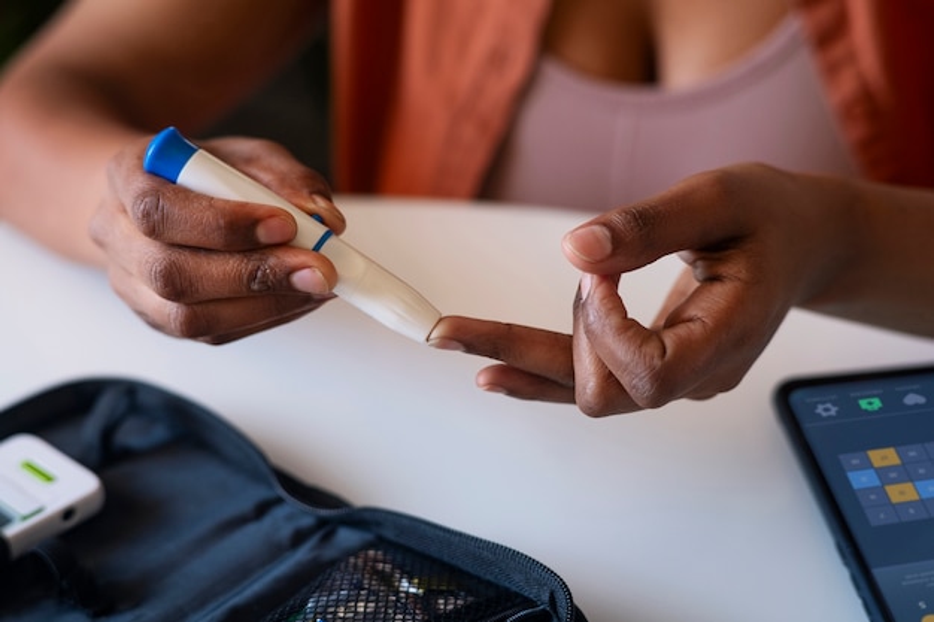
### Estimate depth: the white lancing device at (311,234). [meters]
0.471 m

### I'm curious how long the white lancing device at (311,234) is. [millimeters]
100 mm

